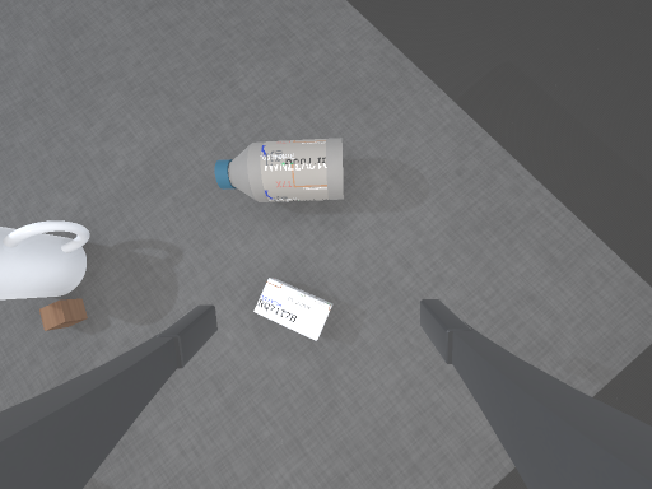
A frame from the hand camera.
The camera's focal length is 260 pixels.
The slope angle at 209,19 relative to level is 0°.
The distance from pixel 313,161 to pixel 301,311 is 14.3 cm.
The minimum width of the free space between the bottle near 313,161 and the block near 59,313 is 20.7 cm.
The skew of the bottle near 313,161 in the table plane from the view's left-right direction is 1°.
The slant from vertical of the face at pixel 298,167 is 73°.
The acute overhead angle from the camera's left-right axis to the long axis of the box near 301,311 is 23°.
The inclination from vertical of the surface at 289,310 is 90°.
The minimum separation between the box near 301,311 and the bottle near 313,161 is 7.8 cm.
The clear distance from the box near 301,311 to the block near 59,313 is 19.9 cm.
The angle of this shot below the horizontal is 81°.
